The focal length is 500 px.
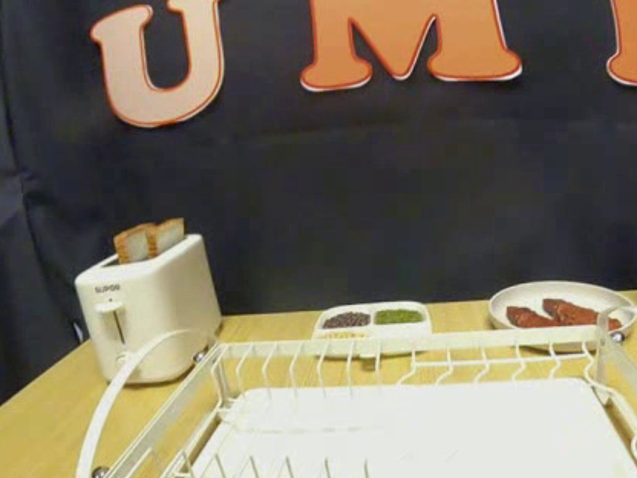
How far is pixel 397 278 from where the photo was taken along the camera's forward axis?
0.82m

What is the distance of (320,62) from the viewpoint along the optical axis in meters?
0.77

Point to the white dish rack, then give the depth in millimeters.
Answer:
(400, 451), 368 millimeters

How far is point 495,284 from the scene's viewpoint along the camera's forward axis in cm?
78.9

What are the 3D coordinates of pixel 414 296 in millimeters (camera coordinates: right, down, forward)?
(160, 107, 823)

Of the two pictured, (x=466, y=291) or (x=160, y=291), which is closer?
(x=160, y=291)

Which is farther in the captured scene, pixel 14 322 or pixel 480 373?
pixel 14 322

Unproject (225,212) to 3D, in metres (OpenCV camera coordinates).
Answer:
(-0.160, -0.057, 0.865)

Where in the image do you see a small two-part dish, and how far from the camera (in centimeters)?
(374, 322), 65.5 centimeters

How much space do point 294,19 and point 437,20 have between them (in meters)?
0.23

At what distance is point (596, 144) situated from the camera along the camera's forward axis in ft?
2.33

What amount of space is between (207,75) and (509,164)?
1.714ft

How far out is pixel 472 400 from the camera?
42.9 centimetres

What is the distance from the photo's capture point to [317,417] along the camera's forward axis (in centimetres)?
43.5

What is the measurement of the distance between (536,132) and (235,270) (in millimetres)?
576

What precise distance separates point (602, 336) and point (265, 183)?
59.6cm

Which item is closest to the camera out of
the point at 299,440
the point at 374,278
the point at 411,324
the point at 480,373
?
the point at 299,440

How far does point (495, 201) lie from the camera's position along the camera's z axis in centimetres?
76.6

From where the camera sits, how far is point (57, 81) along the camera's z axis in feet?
2.78

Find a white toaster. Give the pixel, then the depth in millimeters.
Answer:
(147,308), 535 millimeters
